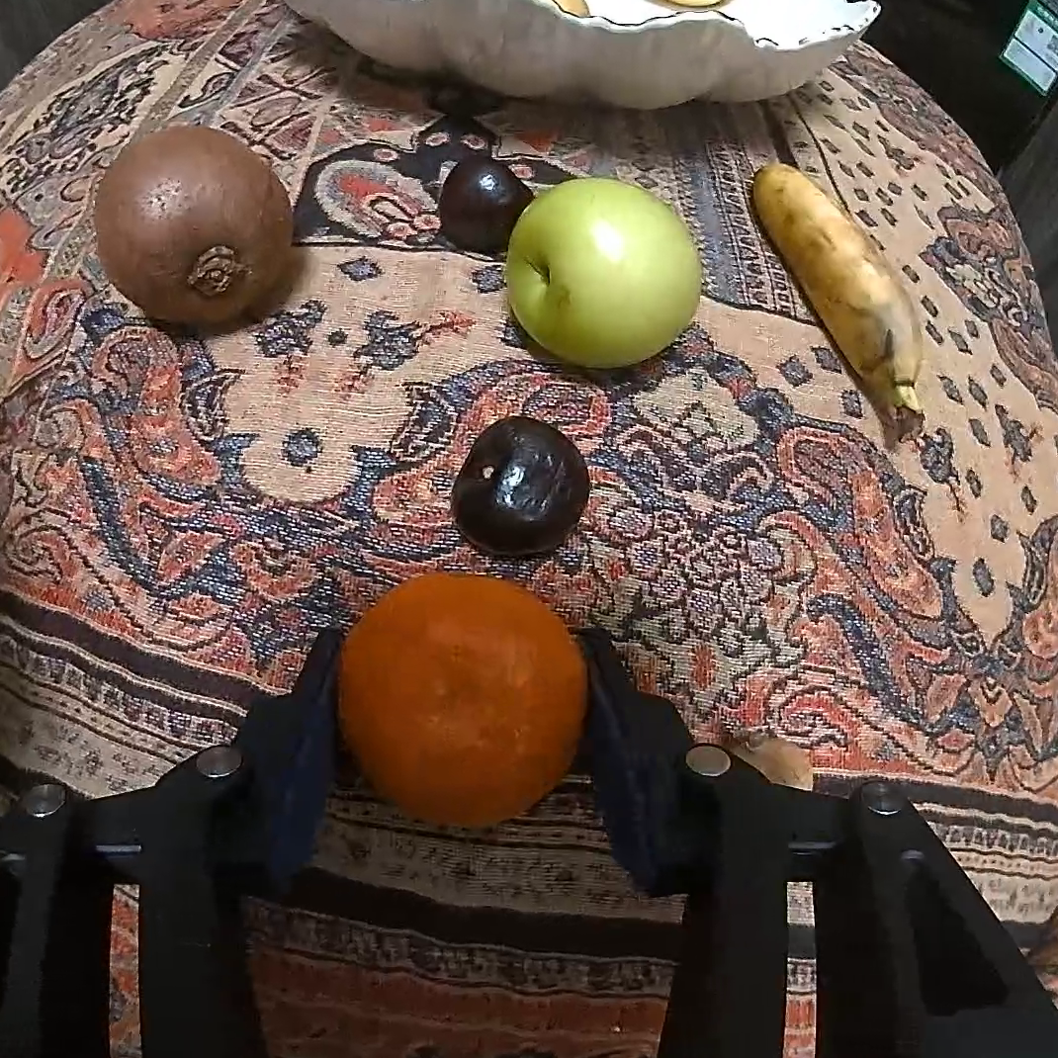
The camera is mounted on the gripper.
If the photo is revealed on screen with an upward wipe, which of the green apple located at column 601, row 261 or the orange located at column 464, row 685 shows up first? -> The orange.
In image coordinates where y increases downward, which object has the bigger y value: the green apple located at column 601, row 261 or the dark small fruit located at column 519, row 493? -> The dark small fruit.
